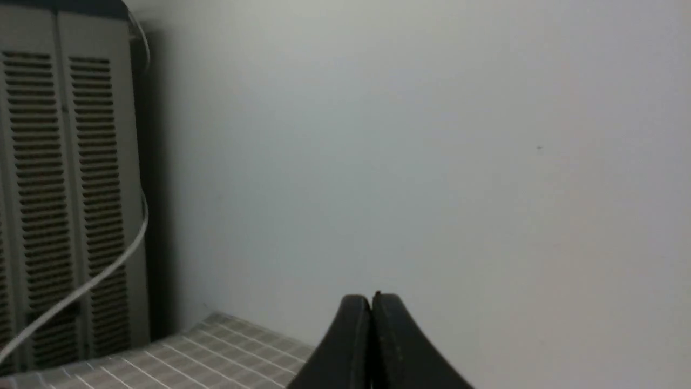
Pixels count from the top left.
Say which is more distant from the camera: the spot at (520, 293) or the spot at (554, 365). Tell me briefly. Answer: The spot at (520, 293), by depth.
Say how far the spot at (652, 353) is from the spot at (554, 365). Answer in a sentence. Answer: They're about 480 mm apart.
Find the distance between the spot at (652, 353) and the camera. Answer in a sentence. Answer: It's about 472 mm away.
